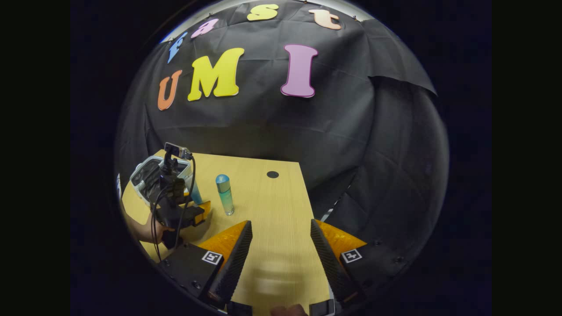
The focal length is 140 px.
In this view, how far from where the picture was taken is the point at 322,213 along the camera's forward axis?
1.132 m

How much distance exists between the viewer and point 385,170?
624mm

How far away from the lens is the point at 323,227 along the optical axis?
123 millimetres

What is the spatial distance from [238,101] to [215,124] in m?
0.194

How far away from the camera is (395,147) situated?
0.546 metres

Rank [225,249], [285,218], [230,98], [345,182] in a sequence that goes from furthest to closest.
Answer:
[345,182]
[230,98]
[285,218]
[225,249]

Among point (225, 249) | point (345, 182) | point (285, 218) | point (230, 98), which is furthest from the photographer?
point (345, 182)

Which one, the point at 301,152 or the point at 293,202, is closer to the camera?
the point at 293,202

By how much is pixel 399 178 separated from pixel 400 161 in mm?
96

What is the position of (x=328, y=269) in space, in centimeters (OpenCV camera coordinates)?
(3.6, 8.1, 7.7)

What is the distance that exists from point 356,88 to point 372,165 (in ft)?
1.683

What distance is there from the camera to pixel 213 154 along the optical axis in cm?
82.5

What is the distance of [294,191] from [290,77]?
2.049 feet

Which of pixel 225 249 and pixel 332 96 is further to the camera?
pixel 332 96

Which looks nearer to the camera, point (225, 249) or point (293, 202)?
point (225, 249)

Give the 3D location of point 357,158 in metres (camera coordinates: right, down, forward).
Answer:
(0.489, -0.094, 0.815)

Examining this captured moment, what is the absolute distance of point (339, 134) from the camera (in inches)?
29.30

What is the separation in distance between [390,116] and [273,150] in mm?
699

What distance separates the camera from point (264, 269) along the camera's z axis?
0.294m

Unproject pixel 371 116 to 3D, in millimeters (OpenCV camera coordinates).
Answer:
(536, -367, 664)

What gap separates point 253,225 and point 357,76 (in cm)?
94.9

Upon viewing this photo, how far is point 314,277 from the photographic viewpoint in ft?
0.898

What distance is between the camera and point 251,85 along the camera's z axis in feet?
1.953
